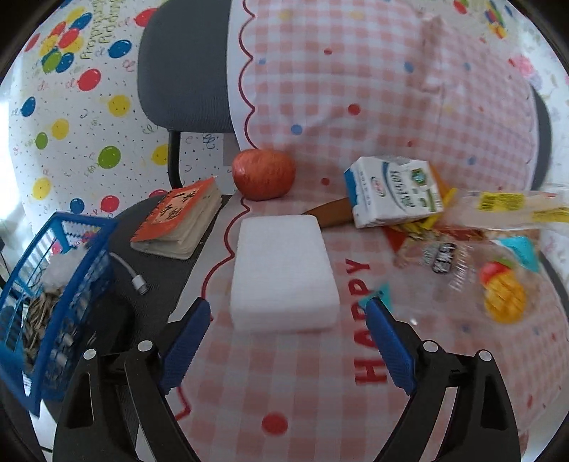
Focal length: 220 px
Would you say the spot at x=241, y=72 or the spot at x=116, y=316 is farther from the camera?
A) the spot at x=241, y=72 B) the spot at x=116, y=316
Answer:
A)
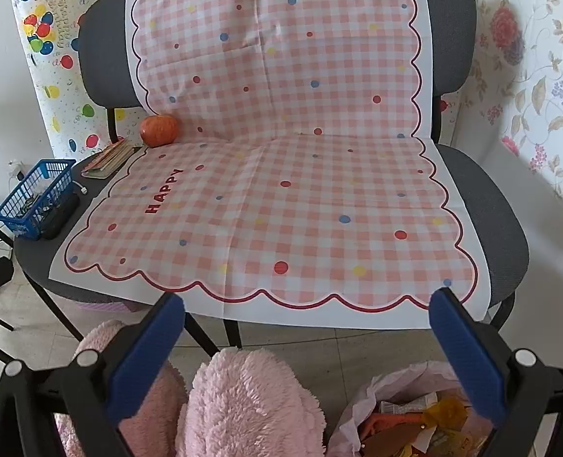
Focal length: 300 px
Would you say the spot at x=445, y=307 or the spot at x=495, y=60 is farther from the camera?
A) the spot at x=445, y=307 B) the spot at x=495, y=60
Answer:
B)
